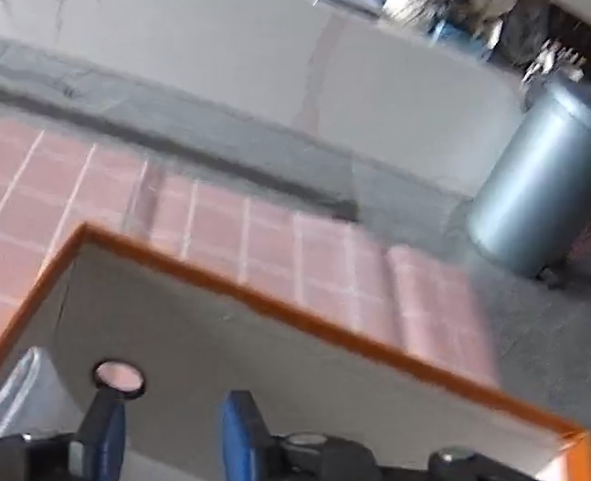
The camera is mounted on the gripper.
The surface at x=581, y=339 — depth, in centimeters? ~139.7 centimeters
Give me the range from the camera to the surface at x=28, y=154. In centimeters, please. ~43.4 centimeters
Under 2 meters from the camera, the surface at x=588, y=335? Yes
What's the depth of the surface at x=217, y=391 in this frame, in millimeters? ~259 millimeters
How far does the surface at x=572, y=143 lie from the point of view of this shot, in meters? ~1.313 meters
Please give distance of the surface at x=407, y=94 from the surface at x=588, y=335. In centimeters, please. ~66.8 centimeters
